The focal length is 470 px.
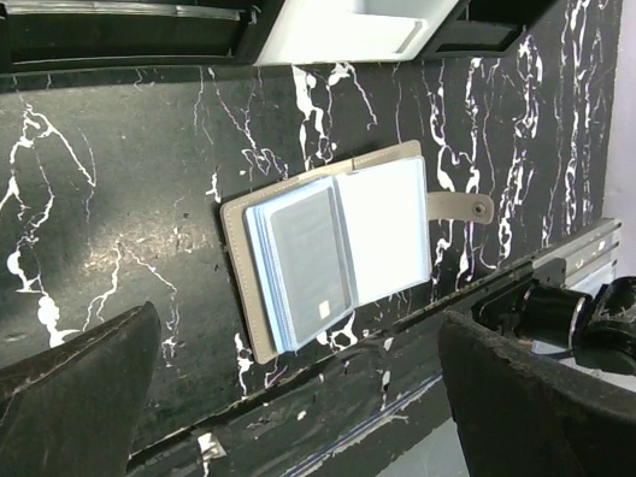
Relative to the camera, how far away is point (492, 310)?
1.556 ft

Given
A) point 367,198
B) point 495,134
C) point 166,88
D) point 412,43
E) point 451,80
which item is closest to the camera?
point 166,88

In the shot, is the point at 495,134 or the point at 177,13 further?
the point at 495,134

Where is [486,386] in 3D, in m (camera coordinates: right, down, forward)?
(0.039, 0.034, 0.109)

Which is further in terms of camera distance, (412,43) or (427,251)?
(427,251)

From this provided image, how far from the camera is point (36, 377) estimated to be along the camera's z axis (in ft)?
0.277

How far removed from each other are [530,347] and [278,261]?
0.380 meters

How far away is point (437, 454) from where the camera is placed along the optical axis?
1.509 feet

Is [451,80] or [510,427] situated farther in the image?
[451,80]

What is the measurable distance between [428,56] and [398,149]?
0.062 metres

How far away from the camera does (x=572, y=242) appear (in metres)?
0.606

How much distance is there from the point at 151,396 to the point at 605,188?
2.304 feet

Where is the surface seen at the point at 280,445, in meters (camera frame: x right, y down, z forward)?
(-0.026, 0.142, 0.318)

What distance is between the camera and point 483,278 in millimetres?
467

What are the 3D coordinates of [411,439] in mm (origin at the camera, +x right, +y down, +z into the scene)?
(84, 180, 419)

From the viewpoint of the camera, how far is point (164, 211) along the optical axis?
237 mm

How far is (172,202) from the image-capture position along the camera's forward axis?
239mm

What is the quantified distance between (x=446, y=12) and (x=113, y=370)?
262mm

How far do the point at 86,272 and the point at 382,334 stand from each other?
23.4 centimetres

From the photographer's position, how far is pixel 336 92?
0.996 ft

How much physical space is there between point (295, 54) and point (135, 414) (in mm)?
184

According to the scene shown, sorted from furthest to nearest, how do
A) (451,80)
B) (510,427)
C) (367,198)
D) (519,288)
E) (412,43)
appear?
(519,288) > (451,80) > (367,198) > (412,43) > (510,427)

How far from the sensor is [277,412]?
31.2 centimetres
